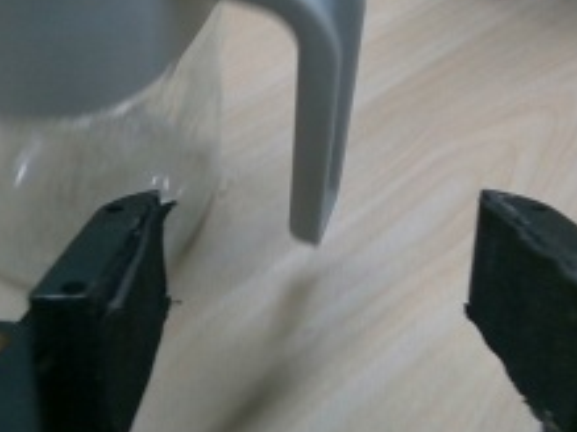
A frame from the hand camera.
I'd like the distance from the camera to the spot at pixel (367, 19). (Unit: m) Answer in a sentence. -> In this image, the depth of the spot at pixel (367, 19) is roughly 0.246 metres.
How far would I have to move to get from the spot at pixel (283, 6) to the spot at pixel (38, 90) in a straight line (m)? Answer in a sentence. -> The distance separating the spot at pixel (283, 6) and the spot at pixel (38, 90) is roughly 0.045 metres.
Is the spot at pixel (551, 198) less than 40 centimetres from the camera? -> Yes
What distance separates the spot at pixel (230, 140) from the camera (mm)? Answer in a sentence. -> From the viewpoint of this photo, the spot at pixel (230, 140) is 190 millimetres away.
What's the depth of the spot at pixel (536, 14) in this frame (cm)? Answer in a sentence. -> The z-distance from the camera to the spot at pixel (536, 14) is 26.6 centimetres.
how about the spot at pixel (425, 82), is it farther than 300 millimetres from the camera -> No
